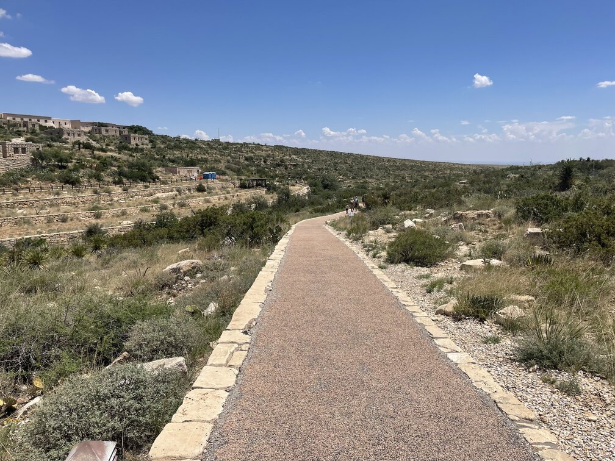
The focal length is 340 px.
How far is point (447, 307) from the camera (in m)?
5.22
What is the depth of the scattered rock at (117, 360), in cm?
391.8
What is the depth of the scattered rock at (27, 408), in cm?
326.4
